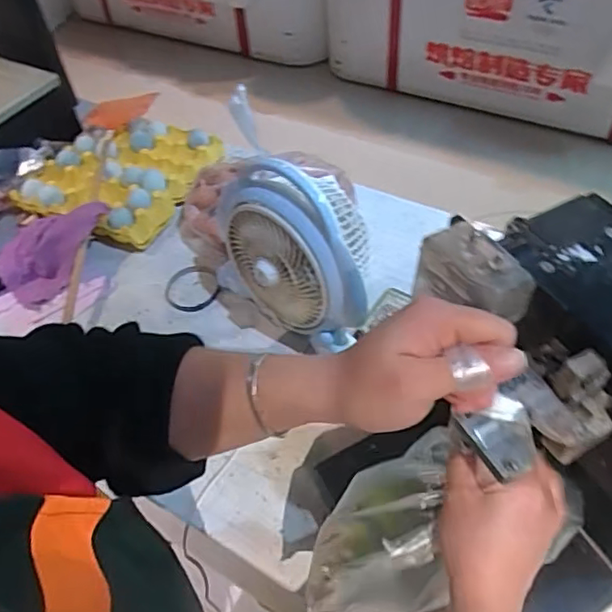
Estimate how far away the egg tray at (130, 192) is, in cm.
105.7
